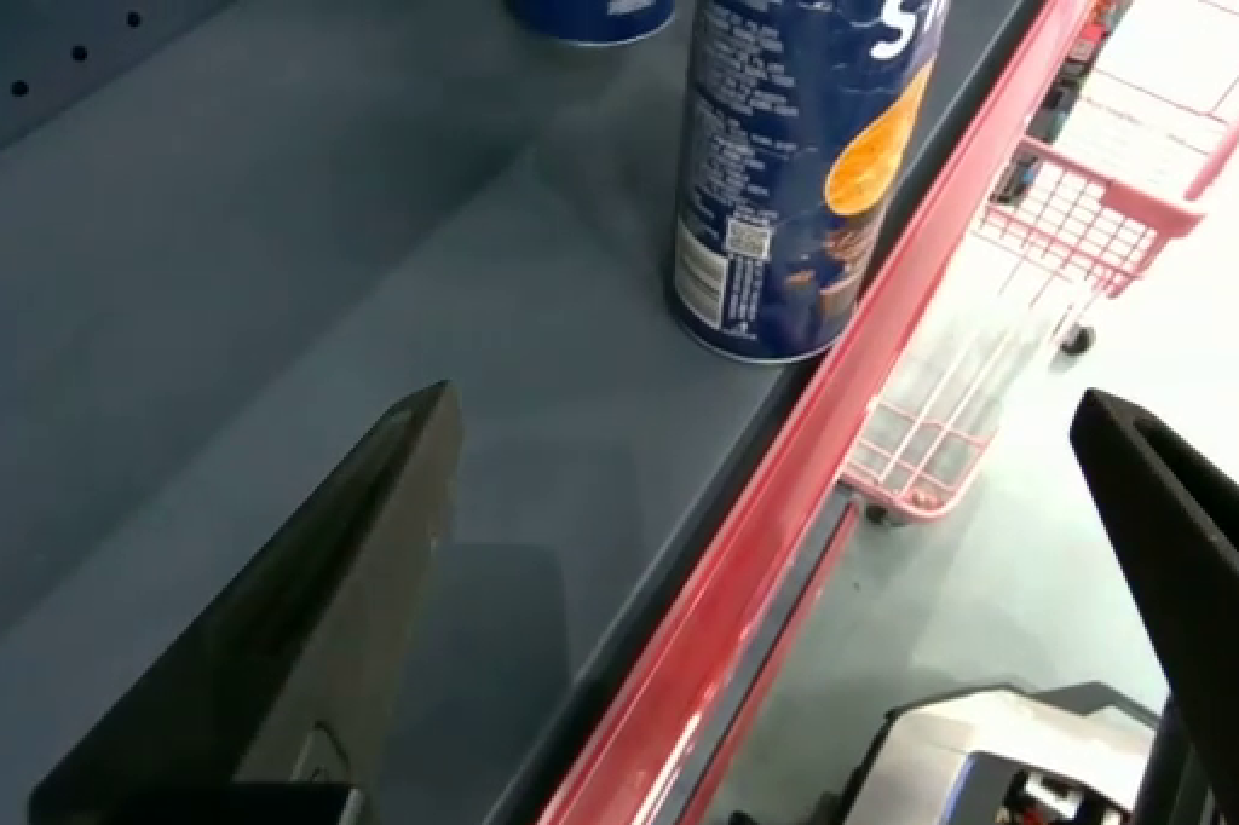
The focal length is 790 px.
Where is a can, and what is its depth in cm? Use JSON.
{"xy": [807, 73], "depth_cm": 18.1}
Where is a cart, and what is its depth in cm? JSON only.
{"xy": [1056, 209], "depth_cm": 73.9}
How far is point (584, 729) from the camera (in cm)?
20.7
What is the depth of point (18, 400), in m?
0.240
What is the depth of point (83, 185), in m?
0.282
